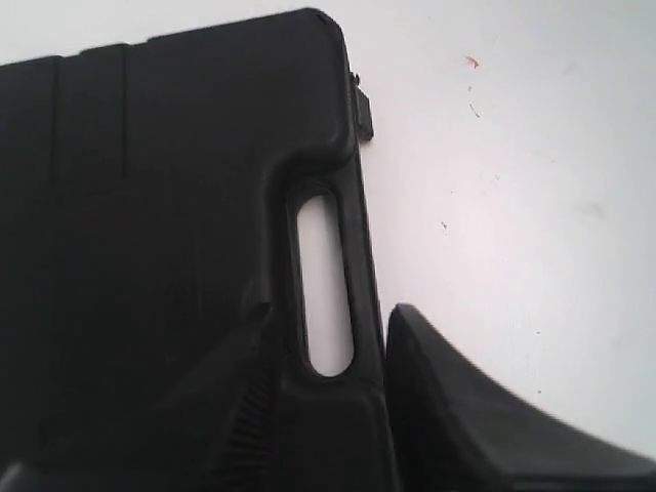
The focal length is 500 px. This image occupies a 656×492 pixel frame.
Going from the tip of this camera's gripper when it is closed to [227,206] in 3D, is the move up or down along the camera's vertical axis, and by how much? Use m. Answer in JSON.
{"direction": "up", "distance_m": 0.043}

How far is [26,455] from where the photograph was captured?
0.228m

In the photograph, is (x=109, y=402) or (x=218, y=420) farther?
(x=109, y=402)

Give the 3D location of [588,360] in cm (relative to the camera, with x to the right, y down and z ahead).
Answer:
(13.2, 6.8, 25.7)

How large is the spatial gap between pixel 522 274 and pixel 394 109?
0.121m

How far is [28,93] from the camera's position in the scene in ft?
0.915

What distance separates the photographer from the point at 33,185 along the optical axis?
263 mm

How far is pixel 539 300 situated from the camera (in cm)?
26.8

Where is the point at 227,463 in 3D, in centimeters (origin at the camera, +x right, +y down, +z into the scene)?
(-1.2, 2.9, 6.1)

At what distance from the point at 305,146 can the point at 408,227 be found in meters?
0.079

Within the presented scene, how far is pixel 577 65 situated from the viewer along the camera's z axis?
0.297m

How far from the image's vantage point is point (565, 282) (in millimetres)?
269

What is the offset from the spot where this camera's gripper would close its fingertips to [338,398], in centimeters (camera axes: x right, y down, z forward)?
(0.4, 4.2, 10.1)

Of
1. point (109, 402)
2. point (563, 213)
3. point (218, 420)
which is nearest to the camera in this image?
point (218, 420)

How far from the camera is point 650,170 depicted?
0.278m

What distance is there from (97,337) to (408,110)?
0.209 m

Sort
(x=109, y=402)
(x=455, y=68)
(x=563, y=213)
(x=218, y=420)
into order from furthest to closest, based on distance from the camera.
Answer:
(x=455, y=68), (x=563, y=213), (x=109, y=402), (x=218, y=420)

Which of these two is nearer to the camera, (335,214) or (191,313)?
(191,313)

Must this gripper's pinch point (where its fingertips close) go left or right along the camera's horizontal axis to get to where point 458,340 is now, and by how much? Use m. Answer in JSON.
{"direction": "right", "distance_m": 0.068}

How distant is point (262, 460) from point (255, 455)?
0.011 metres

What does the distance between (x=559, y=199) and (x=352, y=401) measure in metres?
0.160

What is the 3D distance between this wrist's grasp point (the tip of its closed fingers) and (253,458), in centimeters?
3.7

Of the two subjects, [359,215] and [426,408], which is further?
[359,215]

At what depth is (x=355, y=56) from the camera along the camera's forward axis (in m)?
0.320

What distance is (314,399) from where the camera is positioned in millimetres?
223

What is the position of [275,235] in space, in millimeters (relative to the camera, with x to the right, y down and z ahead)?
(-25, 5, 245)

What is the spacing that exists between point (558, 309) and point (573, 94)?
124 mm
